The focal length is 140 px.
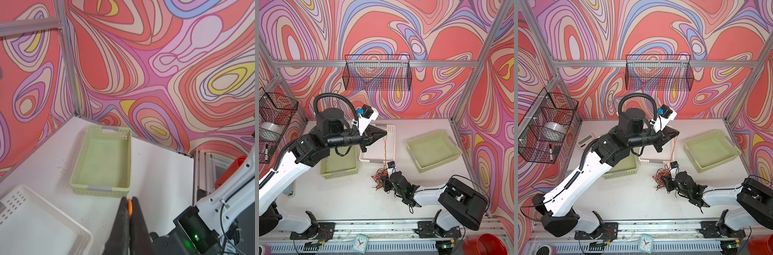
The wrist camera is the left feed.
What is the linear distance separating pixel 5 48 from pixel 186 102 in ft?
2.294

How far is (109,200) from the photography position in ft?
1.742

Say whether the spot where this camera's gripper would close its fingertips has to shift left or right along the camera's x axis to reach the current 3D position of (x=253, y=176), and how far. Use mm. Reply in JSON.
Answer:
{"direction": "right", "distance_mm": 224}

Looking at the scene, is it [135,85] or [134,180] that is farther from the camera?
[135,85]

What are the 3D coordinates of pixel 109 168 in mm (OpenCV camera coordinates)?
(-80, 165, 625)

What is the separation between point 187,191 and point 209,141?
0.258 meters

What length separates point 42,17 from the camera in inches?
21.79

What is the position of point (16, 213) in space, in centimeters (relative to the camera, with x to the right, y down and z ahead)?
(-36.1, 26.3, 47.0)

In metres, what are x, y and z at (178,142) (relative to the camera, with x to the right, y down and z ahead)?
(0.275, 0.075, 0.764)

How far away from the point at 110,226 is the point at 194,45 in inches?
25.33

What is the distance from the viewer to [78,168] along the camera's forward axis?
0.551 metres

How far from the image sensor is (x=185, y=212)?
324mm

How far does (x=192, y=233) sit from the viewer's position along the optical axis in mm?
305

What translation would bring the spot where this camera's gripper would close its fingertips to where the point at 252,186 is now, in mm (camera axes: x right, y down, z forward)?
(222, 48, 158)

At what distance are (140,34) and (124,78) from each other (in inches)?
7.39

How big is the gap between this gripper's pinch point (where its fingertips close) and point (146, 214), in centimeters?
48.3

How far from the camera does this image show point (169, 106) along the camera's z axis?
65.9 cm

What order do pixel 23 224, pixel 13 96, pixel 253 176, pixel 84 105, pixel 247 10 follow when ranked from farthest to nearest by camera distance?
pixel 84 105 > pixel 13 96 > pixel 23 224 > pixel 247 10 > pixel 253 176

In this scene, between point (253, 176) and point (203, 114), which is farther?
point (203, 114)

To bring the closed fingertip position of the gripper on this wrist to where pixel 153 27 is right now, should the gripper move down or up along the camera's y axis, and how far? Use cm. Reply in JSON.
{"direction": "up", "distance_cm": 38.8}

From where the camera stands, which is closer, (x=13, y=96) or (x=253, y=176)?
(x=253, y=176)

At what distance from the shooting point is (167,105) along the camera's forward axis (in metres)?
0.660

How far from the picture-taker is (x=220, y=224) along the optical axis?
0.277 m

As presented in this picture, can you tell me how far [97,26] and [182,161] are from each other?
677 mm

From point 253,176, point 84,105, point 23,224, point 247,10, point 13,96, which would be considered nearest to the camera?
point 253,176

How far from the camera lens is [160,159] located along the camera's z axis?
2.253 feet

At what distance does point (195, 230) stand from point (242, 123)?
487 mm
